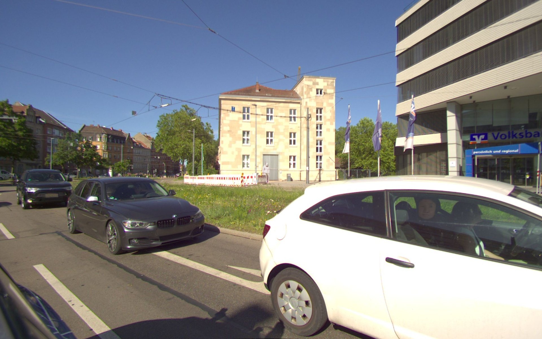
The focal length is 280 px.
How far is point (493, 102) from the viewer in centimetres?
2778

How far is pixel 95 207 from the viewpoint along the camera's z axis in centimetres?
574

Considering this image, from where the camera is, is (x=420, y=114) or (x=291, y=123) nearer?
(x=420, y=114)

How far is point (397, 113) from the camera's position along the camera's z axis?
114 feet

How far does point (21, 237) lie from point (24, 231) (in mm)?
941

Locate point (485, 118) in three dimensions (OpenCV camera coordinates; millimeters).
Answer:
(21860, -4857, 28159)

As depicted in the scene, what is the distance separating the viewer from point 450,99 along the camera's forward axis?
27267 mm

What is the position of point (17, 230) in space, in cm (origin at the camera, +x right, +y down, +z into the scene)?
(-680, 163, 768)

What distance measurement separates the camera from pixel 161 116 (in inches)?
2669

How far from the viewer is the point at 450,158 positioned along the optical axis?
28403 millimetres

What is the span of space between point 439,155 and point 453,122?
534 centimetres

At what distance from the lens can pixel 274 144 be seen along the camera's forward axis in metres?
42.7

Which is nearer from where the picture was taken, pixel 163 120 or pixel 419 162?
pixel 419 162

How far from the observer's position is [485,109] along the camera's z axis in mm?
28170

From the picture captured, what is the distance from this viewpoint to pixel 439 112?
102 feet

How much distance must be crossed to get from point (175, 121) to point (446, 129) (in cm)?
5350

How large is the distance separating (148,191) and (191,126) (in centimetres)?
5902

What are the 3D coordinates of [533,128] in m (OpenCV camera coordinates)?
(24.11, -3.52, 25.44)

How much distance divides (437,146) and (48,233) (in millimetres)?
35415

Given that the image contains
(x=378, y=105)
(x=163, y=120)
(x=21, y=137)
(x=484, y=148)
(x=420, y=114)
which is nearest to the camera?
(x=378, y=105)

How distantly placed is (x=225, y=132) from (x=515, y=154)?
33.2 m

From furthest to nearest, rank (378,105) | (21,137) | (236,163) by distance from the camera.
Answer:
(21,137) → (236,163) → (378,105)

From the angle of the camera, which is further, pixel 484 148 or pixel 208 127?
pixel 208 127
